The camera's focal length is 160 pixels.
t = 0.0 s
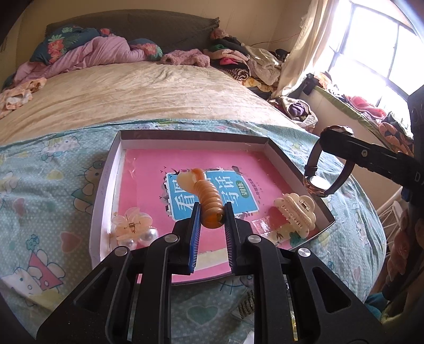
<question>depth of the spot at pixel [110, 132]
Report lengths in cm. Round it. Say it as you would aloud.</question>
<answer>twenty-seven centimetres</answer>
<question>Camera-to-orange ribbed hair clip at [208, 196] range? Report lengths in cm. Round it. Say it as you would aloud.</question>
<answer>twelve centimetres</answer>
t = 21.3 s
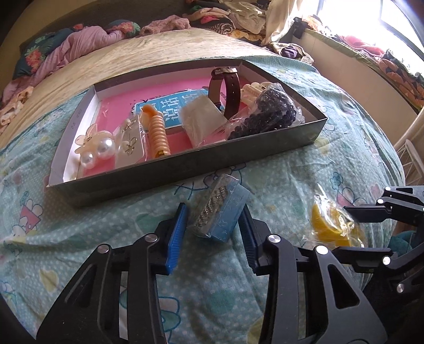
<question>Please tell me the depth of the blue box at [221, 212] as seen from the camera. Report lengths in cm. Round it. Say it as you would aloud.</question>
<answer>ten centimetres</answer>
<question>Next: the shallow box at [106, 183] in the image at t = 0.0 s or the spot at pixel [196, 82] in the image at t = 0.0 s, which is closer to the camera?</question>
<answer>the shallow box at [106, 183] in the image at t = 0.0 s</answer>
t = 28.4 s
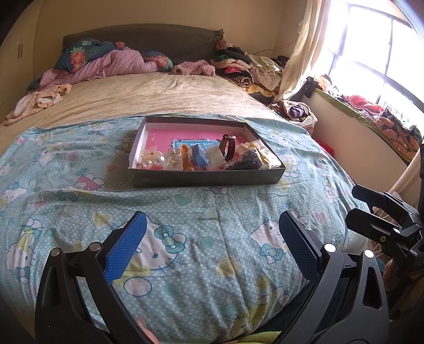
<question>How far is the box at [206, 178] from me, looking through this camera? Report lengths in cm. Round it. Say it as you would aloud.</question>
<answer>twenty-eight centimetres</answer>
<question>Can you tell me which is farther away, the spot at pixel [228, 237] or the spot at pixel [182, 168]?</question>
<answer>the spot at pixel [182, 168]</answer>
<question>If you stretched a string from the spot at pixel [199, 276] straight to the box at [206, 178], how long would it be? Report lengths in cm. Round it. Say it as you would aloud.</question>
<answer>sixteen centimetres</answer>
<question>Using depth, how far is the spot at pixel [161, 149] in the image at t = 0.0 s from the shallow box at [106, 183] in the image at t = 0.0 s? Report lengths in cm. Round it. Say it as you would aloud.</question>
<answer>thirteen centimetres</answer>
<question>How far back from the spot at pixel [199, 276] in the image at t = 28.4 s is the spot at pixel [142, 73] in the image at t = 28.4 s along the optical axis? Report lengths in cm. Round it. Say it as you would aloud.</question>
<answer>one hundred two centimetres</answer>
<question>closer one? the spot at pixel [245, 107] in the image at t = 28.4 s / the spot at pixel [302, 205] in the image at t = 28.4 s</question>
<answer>the spot at pixel [302, 205] in the image at t = 28.4 s</answer>
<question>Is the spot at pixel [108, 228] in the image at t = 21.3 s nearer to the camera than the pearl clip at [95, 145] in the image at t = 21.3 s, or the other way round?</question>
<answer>the spot at pixel [108, 228] in the image at t = 21.3 s</answer>
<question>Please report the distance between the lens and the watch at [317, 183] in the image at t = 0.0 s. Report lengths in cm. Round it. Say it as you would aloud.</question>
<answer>fourteen centimetres</answer>
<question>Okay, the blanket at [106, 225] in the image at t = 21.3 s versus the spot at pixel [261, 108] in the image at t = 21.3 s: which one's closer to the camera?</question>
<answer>the blanket at [106, 225] in the image at t = 21.3 s</answer>
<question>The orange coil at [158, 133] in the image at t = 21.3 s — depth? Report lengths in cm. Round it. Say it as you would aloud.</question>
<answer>fifteen centimetres</answer>
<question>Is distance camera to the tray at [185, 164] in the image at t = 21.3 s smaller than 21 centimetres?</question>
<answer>yes</answer>
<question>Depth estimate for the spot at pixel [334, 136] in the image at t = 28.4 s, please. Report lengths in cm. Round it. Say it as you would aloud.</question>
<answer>one hundred thirty-nine centimetres</answer>
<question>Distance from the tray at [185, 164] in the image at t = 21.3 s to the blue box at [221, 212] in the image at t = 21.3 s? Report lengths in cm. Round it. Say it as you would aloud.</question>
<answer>five centimetres</answer>
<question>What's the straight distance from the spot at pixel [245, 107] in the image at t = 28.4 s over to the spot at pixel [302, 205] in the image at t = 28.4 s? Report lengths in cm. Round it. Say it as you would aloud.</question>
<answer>sixty-one centimetres</answer>
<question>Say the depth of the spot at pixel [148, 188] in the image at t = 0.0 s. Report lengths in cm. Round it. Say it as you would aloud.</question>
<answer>twenty-one centimetres</answer>
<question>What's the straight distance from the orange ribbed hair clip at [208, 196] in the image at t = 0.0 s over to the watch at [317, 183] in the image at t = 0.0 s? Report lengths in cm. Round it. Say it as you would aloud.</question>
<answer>eleven centimetres</answer>
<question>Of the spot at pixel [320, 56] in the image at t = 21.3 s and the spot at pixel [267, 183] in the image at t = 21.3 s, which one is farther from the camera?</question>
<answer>the spot at pixel [320, 56] in the image at t = 21.3 s</answer>
